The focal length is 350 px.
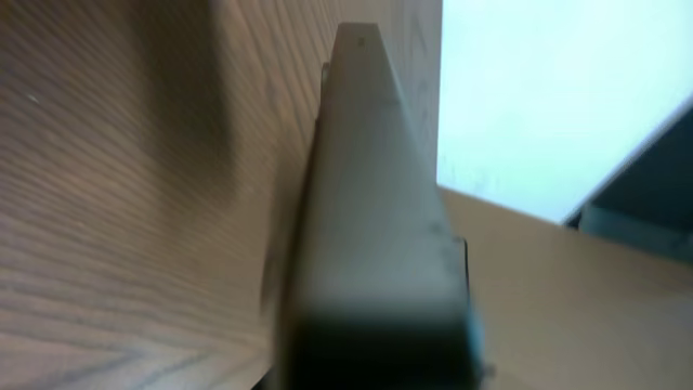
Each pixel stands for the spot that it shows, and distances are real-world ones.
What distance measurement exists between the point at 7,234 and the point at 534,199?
0.991m

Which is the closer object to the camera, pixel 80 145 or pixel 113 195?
pixel 80 145

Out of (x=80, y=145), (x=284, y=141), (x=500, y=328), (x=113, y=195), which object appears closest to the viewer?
(x=80, y=145)

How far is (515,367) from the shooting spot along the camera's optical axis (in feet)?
2.816

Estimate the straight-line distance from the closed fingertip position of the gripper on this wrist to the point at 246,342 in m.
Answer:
0.296

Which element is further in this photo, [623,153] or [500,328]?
[500,328]

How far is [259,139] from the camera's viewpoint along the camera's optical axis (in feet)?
0.829

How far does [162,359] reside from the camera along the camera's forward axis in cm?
24.5

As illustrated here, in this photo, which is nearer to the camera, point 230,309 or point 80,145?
point 80,145

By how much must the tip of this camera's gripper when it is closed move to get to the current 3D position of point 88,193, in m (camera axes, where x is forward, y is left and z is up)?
(0.062, 0.117, 0.035)

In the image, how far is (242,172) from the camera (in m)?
0.249

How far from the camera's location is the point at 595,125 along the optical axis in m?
0.590

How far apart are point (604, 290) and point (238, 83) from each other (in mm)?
1003

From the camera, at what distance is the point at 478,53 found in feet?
1.851

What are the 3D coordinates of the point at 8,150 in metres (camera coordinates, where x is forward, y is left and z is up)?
(0.127, 0.124, 0.017)

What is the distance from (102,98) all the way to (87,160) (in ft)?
0.093

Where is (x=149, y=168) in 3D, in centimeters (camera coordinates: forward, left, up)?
(18.1, 10.3, 1.4)

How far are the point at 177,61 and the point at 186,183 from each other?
69 millimetres

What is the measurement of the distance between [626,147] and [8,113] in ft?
2.540

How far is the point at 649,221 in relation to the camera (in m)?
1.024

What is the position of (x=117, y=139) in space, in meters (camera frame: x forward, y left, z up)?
(0.160, 0.107, 0.026)

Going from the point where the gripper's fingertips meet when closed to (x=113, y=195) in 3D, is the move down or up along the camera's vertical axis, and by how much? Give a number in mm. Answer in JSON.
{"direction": "up", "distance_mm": 34}

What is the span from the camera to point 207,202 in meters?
0.229

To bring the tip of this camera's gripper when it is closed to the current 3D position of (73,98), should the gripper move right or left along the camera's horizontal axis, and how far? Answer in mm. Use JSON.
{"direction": "left", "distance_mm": 109}

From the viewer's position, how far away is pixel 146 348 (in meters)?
0.227

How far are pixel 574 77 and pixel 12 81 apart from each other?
61.9cm

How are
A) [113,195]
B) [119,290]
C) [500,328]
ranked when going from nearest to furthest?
[113,195] < [119,290] < [500,328]
